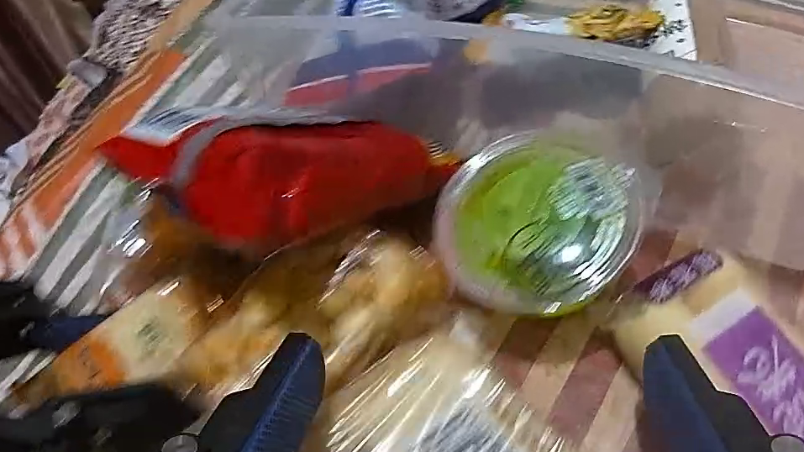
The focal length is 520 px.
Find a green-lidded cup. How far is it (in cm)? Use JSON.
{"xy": [538, 229], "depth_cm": 13.6}
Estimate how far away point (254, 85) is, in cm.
21.7
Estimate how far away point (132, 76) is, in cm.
39.6
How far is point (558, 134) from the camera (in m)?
0.152
